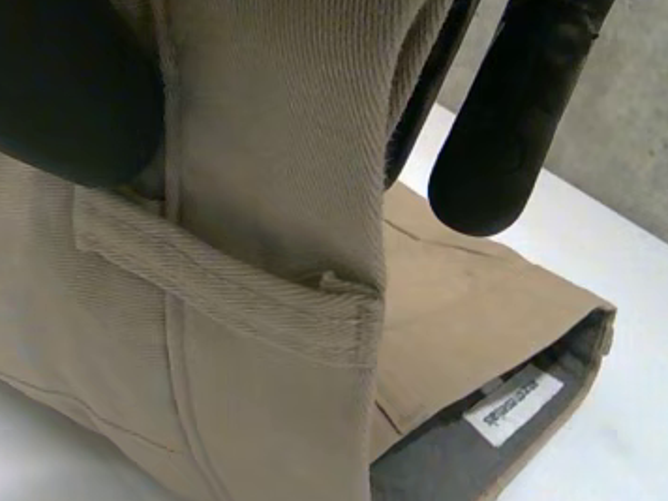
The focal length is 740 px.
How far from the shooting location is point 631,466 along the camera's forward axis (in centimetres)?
35.7

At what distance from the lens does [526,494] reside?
1.041 feet

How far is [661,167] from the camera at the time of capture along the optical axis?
2.056 feet

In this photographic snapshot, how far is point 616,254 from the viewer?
0.568m

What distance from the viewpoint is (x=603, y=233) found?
592mm

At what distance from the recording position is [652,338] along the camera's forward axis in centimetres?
47.0

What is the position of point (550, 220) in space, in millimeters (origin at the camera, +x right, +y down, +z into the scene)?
(159, -23, 570)

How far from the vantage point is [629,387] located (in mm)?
409

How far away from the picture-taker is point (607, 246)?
0.570 m

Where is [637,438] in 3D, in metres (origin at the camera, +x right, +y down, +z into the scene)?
(0.144, 0.090, 0.376)

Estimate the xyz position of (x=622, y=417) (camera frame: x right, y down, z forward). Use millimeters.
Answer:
(140, 82, 384)

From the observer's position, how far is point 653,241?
62.5cm
